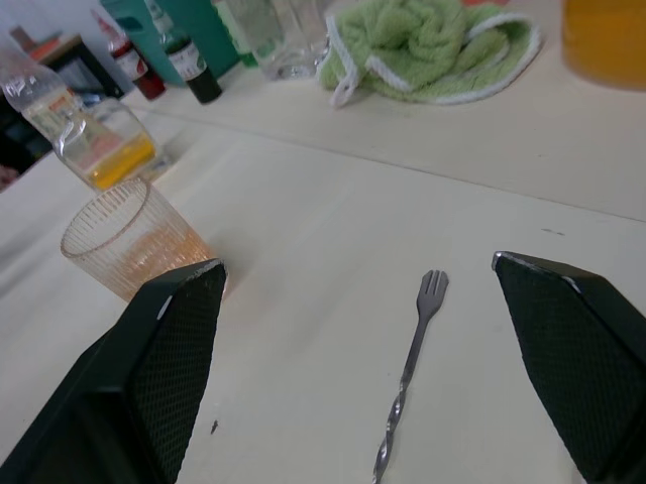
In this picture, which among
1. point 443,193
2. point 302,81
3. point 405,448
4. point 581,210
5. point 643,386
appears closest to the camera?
point 643,386

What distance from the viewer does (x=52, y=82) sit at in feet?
1.53

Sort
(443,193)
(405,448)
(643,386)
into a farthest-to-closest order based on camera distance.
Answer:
(443,193)
(405,448)
(643,386)

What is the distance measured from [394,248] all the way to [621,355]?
0.670 feet

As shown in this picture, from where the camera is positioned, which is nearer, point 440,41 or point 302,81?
point 440,41

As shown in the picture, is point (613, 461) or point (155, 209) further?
point (155, 209)

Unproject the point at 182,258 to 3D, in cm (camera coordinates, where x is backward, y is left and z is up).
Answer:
(-27.0, 9.5, -1.4)

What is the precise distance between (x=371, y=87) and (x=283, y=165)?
12.3cm

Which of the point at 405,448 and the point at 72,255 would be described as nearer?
the point at 405,448

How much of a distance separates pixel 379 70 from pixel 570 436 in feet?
1.15

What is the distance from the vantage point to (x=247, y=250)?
0.32 meters

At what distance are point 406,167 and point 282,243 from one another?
0.12 m

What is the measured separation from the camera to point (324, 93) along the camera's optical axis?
45.0 cm

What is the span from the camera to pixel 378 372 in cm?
21.1

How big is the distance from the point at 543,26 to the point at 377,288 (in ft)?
1.00

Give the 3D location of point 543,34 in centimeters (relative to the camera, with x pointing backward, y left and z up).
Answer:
(-35.3, -20.0, 18.4)

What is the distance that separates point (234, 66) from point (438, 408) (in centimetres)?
59.1

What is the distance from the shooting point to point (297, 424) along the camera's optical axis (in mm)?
209

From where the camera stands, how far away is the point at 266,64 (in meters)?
0.52

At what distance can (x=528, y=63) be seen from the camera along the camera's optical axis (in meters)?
0.34

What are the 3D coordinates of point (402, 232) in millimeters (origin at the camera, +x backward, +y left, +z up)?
(-271, -55, 4)

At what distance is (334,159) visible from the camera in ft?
1.18

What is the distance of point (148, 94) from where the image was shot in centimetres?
65.6
